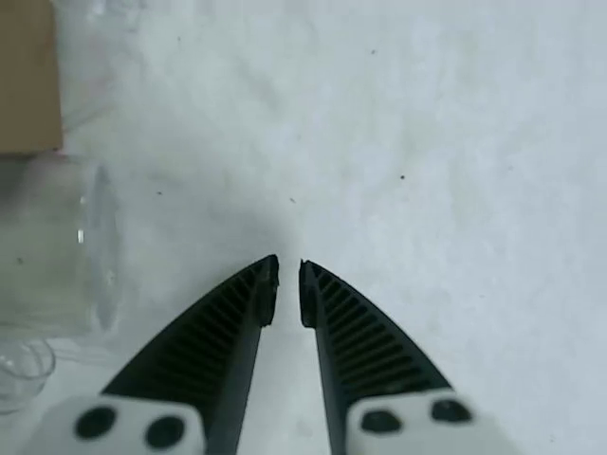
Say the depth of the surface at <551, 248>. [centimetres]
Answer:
15.0
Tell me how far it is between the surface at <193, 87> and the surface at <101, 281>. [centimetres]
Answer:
6.2
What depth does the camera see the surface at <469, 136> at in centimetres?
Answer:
13.7
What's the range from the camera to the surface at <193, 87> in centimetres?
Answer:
12.1
